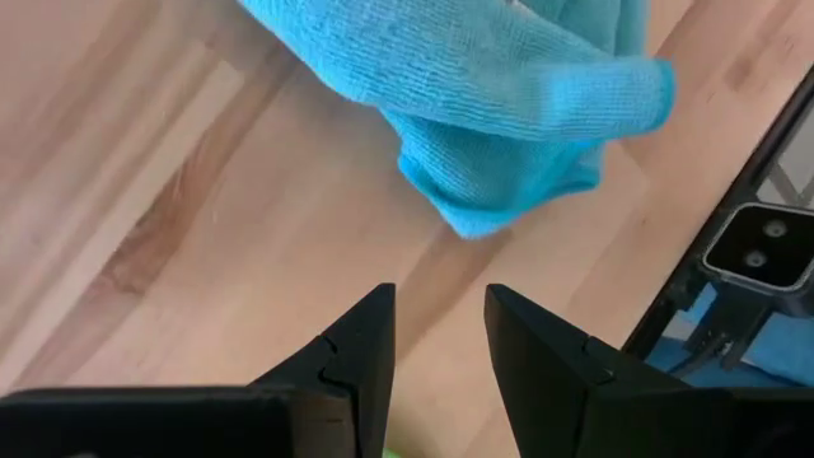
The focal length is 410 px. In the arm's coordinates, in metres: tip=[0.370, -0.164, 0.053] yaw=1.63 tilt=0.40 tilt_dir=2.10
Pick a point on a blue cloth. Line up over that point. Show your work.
Blue cloth: at (543, 83)
Spot straight below the gripper: (379, 255)
Offset right in the picture ≈ 0.034 m
Offset up in the picture ≈ 0.059 m
Picture right, in the arm's axes = (cos(yaw), sin(yaw)) = (cos(1.63), sin(1.63)) = (-0.059, 0.998)
Picture up, in the arm's axes = (-sin(yaw), cos(yaw)) = (-0.998, -0.059)
Move = offset right × picture right + offset up × picture up = 0.034 × (-0.059, 0.998) + 0.059 × (-0.998, -0.059) = (-0.061, 0.030) m
New position = tip + move = (0.370, -0.164) + (-0.061, 0.030) = (0.309, -0.134) m
Distance to move = √((-0.061)² + 0.030²) = 0.068 m
Already lined up (within 0.02 m)? 0.068 ≥ 0.02, so no
